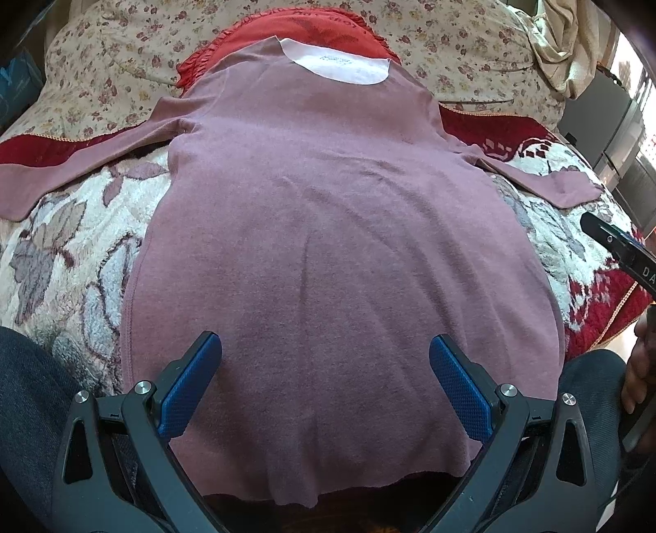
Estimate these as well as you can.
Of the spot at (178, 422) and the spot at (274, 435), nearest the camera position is the spot at (178, 422).
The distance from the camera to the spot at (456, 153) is 30.8 cm.
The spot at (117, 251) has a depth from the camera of 13.6 cm.
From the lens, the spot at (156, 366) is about 10.4 cm away.
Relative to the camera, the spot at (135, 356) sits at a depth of 10.2 cm.
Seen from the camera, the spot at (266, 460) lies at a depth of 10.2 cm.
